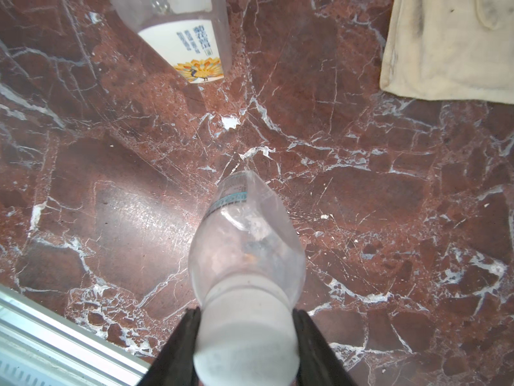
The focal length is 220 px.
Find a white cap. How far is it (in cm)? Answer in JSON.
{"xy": [246, 351], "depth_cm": 7.3}
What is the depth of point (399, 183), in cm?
26.2
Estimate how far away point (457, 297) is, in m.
0.292
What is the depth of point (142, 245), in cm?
28.3
